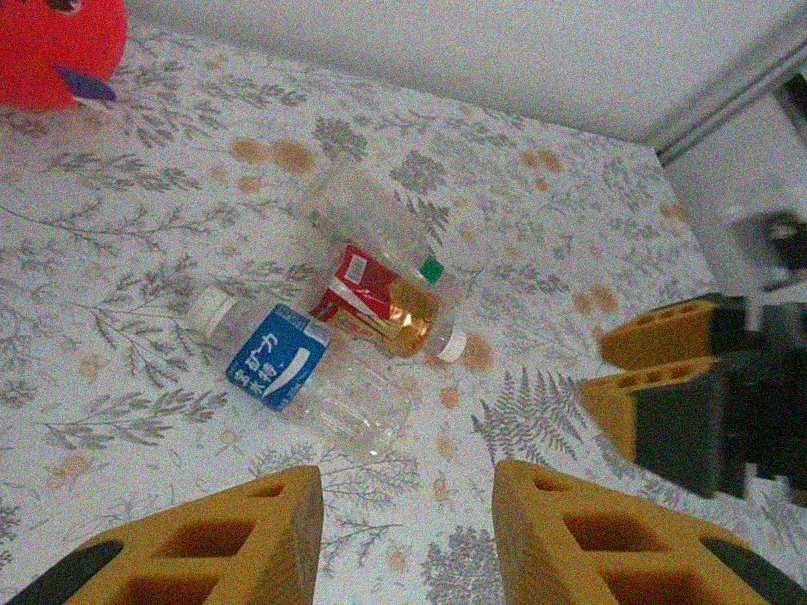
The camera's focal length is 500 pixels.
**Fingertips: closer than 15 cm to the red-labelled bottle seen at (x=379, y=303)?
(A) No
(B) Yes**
A

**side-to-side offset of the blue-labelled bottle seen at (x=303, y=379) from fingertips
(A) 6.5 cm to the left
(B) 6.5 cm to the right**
A

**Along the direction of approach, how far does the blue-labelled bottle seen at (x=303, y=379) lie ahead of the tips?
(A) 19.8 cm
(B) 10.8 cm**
A

